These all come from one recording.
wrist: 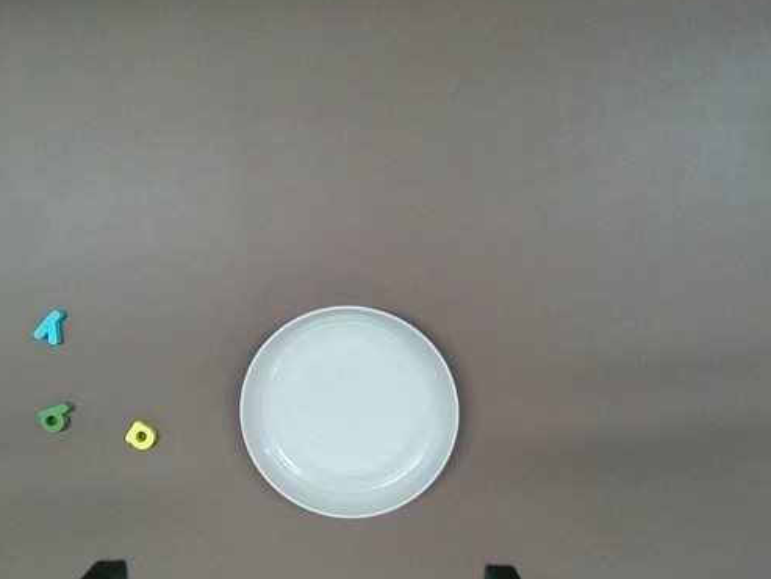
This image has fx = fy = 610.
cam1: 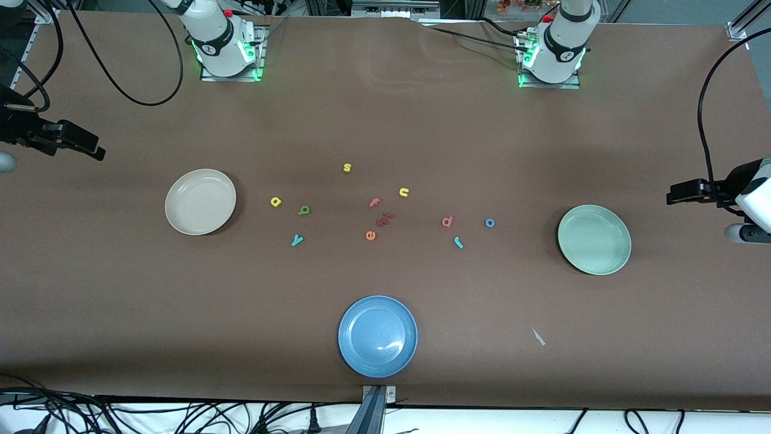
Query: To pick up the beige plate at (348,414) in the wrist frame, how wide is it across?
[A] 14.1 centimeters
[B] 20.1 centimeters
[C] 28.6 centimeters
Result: [B] 20.1 centimeters
